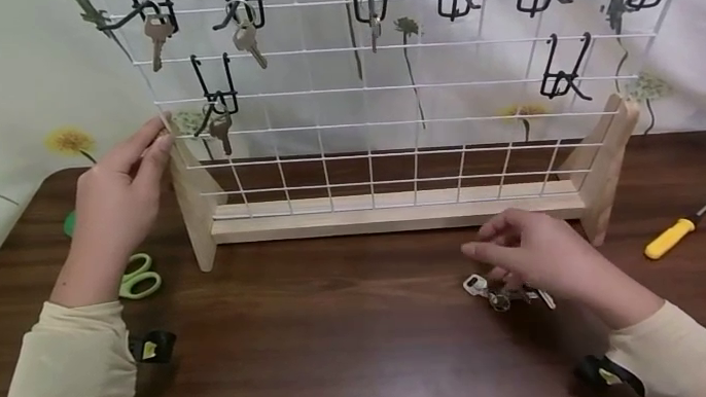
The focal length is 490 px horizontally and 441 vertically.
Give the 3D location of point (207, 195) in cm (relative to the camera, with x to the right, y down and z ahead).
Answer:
(-16.6, -0.5, 57.1)

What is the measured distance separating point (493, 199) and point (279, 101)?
0.298 metres

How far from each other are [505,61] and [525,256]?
0.810 feet

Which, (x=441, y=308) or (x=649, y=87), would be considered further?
(x=649, y=87)

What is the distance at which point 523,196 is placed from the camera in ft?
1.945

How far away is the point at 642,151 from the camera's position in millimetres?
690

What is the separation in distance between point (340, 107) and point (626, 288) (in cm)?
39.0

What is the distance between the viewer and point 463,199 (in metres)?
0.591

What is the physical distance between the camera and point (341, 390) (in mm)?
488

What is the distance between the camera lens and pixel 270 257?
59.4 cm

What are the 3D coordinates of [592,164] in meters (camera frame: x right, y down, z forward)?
(0.269, -0.043, 0.552)

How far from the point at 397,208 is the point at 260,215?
16.3 cm

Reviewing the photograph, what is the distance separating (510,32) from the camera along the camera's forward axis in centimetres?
50.9

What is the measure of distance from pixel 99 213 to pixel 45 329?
0.099 metres

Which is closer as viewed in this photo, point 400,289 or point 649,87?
point 400,289

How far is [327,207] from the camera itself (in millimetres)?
588

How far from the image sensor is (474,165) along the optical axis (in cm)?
65.7

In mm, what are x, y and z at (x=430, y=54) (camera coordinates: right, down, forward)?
(89, -182, 546)

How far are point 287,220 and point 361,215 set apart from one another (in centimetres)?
8.8

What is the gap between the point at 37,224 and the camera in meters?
0.666
